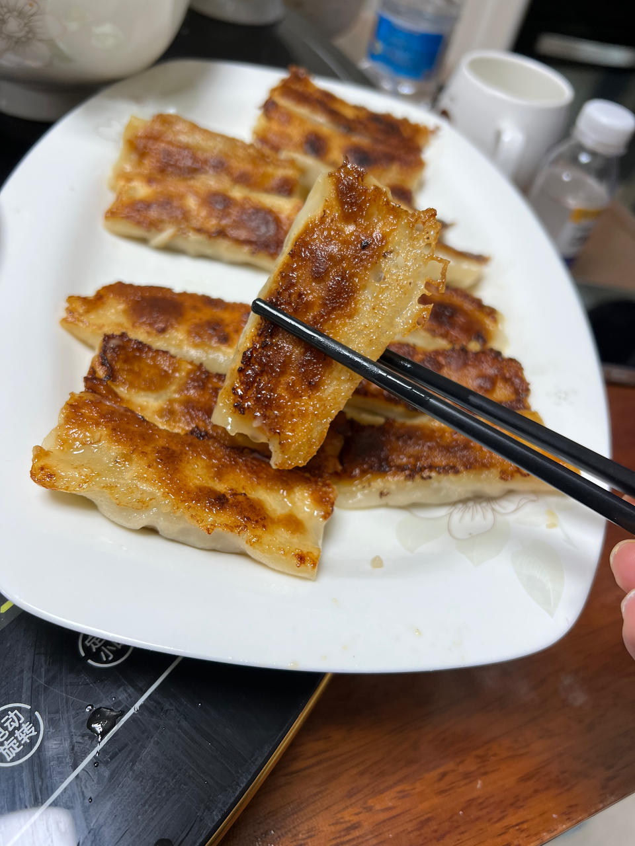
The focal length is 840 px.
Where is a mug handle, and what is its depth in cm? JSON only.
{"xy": [508, 148], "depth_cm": 65.6}
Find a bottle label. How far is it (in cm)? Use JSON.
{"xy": [404, 48], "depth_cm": 76.3}
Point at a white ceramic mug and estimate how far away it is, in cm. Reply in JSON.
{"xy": [507, 109], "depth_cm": 65.2}
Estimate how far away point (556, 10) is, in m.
1.029
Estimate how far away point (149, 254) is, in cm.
53.5
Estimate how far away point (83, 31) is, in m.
0.513
